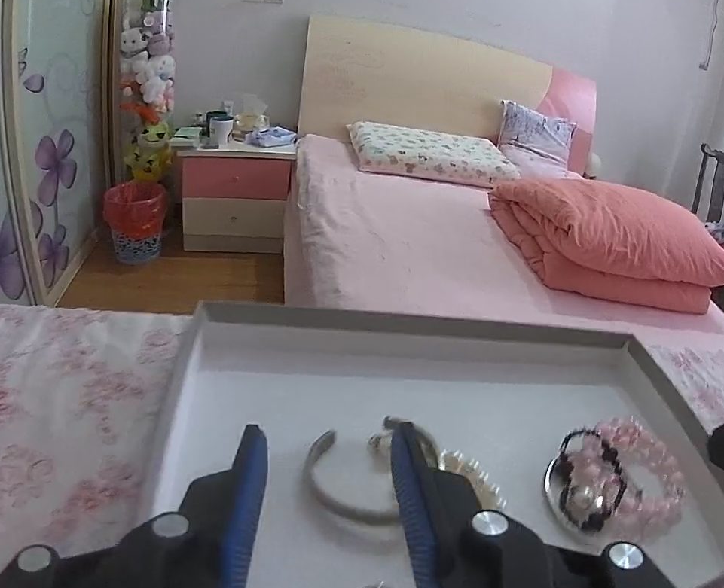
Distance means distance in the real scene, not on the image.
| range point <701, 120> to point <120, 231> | 11 feet |
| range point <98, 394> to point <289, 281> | 4 feet |
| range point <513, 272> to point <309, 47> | 4 feet |
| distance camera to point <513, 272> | 4 feet |
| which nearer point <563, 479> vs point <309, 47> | point <563, 479> |
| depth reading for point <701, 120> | 7 feet |
